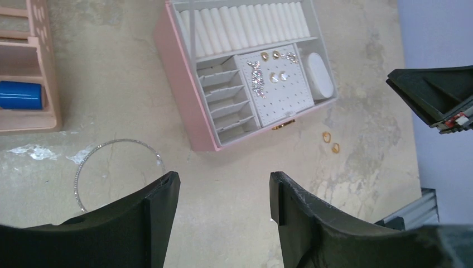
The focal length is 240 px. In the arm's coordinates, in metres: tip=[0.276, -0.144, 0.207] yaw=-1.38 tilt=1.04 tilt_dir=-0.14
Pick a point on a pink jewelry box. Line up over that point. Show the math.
Pink jewelry box: pixel (194, 73)
Where the gripper would land: (160, 170)
Offset right in the image ~ 0.012 m
Offset up in the image ~ 0.106 m
Image right, in the arm's axes = (cos(yaw), sin(yaw)) = (cos(-1.38), sin(-1.38)) = (0.190, -0.982)
Image up, in the arm's axes = (-sin(yaw), cos(yaw)) = (0.982, 0.190)
Move = offset right * image right + offset up * image up = 0.012 * (0.190, -0.982) + 0.106 * (0.982, 0.190) = (0.106, 0.008) m
New position = tip + move = (0.276, -0.144) + (0.106, 0.008) = (0.382, -0.136) m
Length of the move = sqrt(0.106**2 + 0.008**2) = 0.106 m
Lined up to begin with (within 0.02 m)? 0.106 >= 0.02, so no
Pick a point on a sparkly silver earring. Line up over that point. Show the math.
Sparkly silver earring: pixel (256, 75)
Where the gripper would land: (160, 170)
Offset right in the image ~ 0.098 m
Offset up in the image ~ 0.124 m
Image right, in the arm's axes = (cos(yaw), sin(yaw)) = (cos(-1.38), sin(-1.38)) = (0.190, -0.982)
Image up, in the arm's axes = (-sin(yaw), cos(yaw)) = (0.982, 0.190)
Move = offset right * image right + offset up * image up = 0.098 * (0.190, -0.982) + 0.124 * (0.982, 0.190) = (0.140, -0.073) m
New position = tip + move = (0.276, -0.144) + (0.140, -0.073) = (0.416, -0.217) m
Length of the move = sqrt(0.140**2 + (-0.073)**2) = 0.158 m
Lined up to begin with (within 0.02 m)? 0.158 >= 0.02, so no
